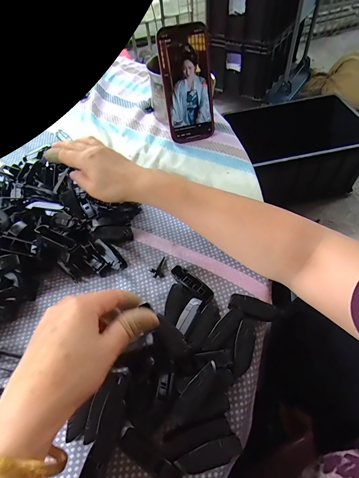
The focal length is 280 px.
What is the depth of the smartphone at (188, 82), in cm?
43.3
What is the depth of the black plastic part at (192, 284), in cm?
31.5
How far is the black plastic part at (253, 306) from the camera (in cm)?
29.4
